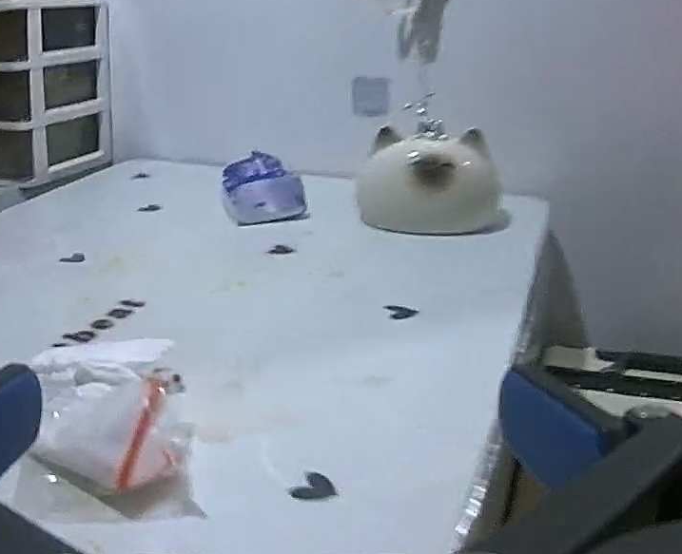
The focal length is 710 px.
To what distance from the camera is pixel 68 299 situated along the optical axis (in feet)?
2.15

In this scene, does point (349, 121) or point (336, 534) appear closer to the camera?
point (336, 534)

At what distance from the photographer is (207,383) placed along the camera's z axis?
1.734 ft

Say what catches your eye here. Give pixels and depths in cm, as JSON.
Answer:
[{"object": "pale table", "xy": [336, 296], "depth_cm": 67.9}, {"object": "crumpled plastic bag", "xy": [112, 428], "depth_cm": 40.1}]

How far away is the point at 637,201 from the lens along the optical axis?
932 millimetres

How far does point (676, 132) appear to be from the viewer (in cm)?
88.1

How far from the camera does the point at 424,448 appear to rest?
0.46 m

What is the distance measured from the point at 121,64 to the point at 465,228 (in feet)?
2.23

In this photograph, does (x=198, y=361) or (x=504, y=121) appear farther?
(x=504, y=121)

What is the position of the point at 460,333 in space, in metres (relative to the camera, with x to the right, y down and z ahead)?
(0.104, 0.050, 0.610)

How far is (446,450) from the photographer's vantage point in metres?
0.45

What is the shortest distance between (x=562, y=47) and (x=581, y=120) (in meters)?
0.10

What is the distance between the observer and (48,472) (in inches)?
16.25

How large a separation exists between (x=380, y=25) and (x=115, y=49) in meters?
0.48

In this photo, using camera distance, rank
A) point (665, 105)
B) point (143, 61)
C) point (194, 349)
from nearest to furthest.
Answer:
point (194, 349)
point (665, 105)
point (143, 61)

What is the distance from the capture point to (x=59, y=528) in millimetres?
366

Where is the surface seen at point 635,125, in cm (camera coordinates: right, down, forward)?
(40.8, -19.7, 89.8)

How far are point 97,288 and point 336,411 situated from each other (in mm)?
314
